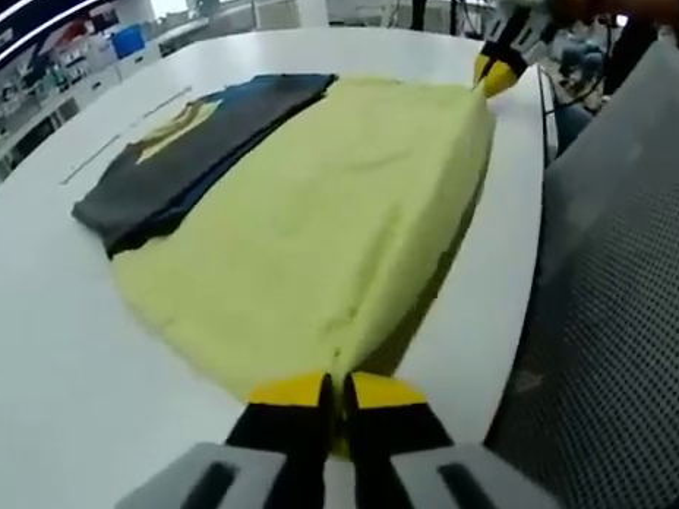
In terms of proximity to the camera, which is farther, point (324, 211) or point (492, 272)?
point (324, 211)

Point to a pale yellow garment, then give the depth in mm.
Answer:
(321, 208), 216 mm

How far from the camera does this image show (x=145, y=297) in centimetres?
18.2

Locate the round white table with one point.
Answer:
[13,340]

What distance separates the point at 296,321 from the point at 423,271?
0.252ft

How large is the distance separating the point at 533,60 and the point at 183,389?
1.330ft

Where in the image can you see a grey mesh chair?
(643, 281)

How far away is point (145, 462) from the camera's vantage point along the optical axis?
114 mm

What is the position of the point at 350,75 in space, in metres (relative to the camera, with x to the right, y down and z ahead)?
(0.016, -0.250, 0.381)

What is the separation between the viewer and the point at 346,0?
141.84 inches

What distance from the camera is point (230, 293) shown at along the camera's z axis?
179mm

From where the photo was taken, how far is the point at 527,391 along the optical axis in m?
0.125

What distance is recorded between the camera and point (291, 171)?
24.9cm

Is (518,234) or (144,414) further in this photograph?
(518,234)

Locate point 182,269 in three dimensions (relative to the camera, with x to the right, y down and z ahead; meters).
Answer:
(-0.109, 0.011, 0.195)

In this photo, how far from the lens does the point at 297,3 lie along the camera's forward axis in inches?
114.45

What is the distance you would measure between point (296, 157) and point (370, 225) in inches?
4.28

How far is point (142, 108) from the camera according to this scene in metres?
0.459

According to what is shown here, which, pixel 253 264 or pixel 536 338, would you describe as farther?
pixel 253 264

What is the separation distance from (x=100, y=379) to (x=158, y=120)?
1.338 feet
